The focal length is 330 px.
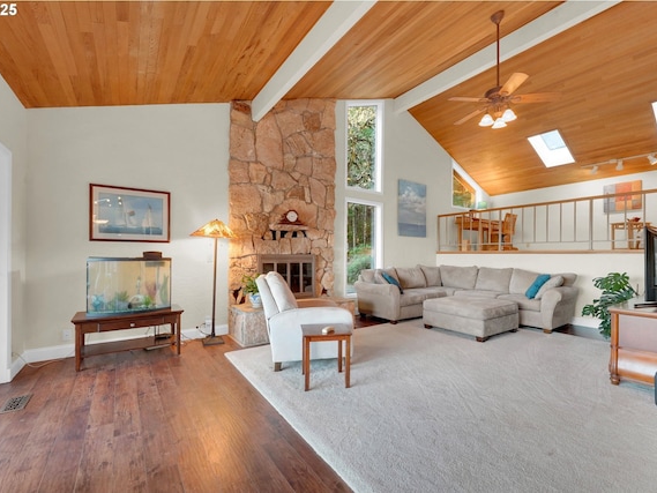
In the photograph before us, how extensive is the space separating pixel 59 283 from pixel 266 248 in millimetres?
2427

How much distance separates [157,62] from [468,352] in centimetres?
428

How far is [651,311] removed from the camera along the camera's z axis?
2.61 meters

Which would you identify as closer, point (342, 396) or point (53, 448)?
point (53, 448)

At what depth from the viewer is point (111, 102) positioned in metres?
3.73

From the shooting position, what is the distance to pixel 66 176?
141 inches

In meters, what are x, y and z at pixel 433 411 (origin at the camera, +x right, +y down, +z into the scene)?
(0.74, 1.15, 2.32)

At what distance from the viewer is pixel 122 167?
3898 mm

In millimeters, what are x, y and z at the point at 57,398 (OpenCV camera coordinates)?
(-2067, 1162, 2582)

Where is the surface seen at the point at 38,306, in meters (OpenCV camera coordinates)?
(-2.96, 0.61, 3.46)

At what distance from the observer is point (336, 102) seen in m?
5.98

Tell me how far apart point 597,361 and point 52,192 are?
584cm

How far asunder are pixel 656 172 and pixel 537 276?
3771 mm

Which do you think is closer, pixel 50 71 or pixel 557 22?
pixel 50 71

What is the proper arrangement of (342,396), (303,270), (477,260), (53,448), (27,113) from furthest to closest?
(477,260)
(303,270)
(27,113)
(342,396)
(53,448)

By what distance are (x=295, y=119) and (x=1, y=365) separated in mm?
4574

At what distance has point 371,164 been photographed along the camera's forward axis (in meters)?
6.62

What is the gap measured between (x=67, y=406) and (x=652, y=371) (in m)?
4.40

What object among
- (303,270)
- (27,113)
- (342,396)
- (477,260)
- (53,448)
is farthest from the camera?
(477,260)

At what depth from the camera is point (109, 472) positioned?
173 cm

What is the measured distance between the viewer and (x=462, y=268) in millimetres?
6392

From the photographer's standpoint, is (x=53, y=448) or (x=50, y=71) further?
(x=50, y=71)

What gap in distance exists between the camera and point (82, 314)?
3.30 metres
